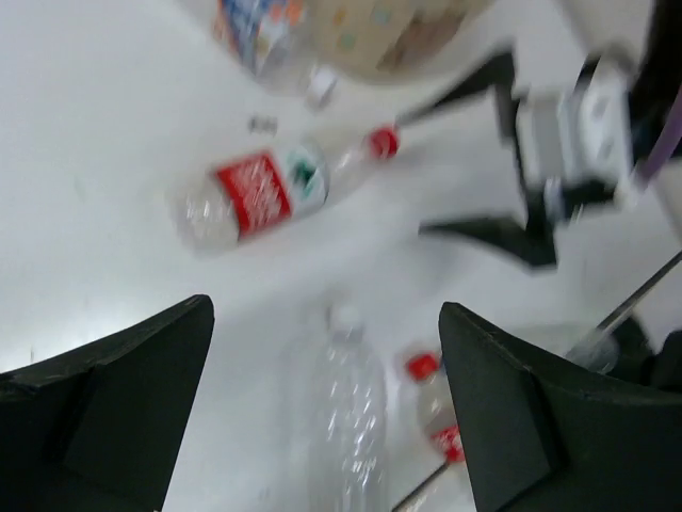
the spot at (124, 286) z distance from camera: 34.0 cm
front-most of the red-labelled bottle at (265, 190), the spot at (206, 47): the red-labelled bottle at (265, 190)
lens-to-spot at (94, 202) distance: 34.4 cm
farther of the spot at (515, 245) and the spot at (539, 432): the spot at (515, 245)
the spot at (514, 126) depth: 28.4 cm
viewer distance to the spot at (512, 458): 8.5 cm
